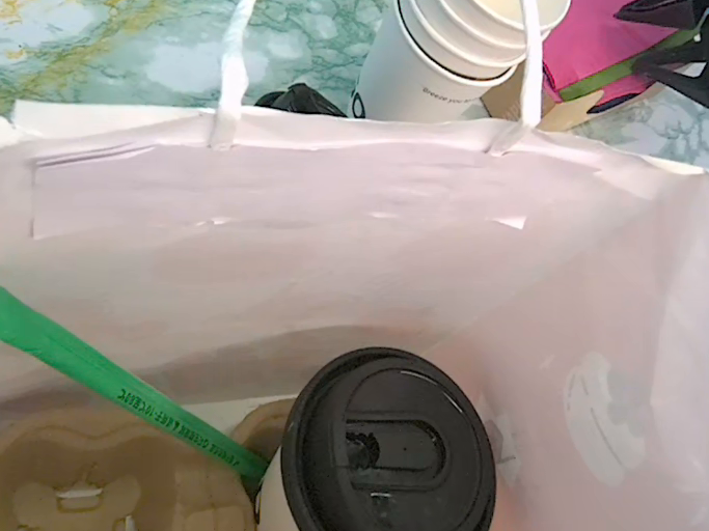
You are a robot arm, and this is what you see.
Prompt: How far into the scene is the point at (x=234, y=212), counting from the camera? No need to be exact. Tell me briefly.
Response: Roughly 19 centimetres.

Prompt: Which would the camera see as farther away: the point at (x=78, y=58) or the point at (x=109, y=389)? Tell me briefly.
Response: The point at (x=78, y=58) is farther.

Prompt: Please report the distance between the lens and the point at (x=653, y=1). No need to be exact. Tell me briefly.
Response: Close to 54 centimetres.

Prompt: distance camera the point at (x=14, y=119)
No need to be exact. Tell me briefly.
Response: Somewhere near 13 centimetres.

Prompt: At what distance from the camera does the point at (x=563, y=228) appear? No need to be exact. Tell me briefly.
Response: The camera is 23 centimetres from the point at (x=563, y=228).

Prompt: distance from camera to the point at (x=296, y=439)? No need to be exact. Tell me briefly.
Response: Roughly 26 centimetres from the viewpoint.

Prompt: How far would I have to move to get from the point at (x=14, y=119) to the point at (x=234, y=212) in a straight line? No need to be exact. Tell me briefly.
Response: Looks like 7 centimetres.

